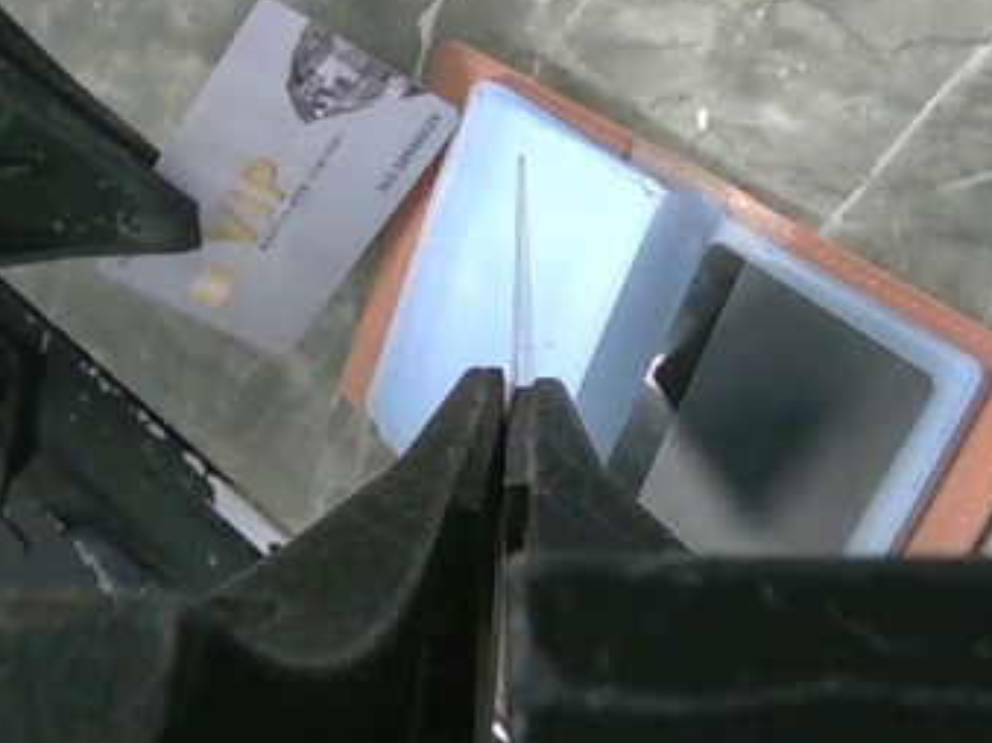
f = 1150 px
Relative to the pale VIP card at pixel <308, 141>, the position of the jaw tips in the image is lower.
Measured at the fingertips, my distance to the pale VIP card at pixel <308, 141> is 14 centimetres.
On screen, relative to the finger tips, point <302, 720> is lower.
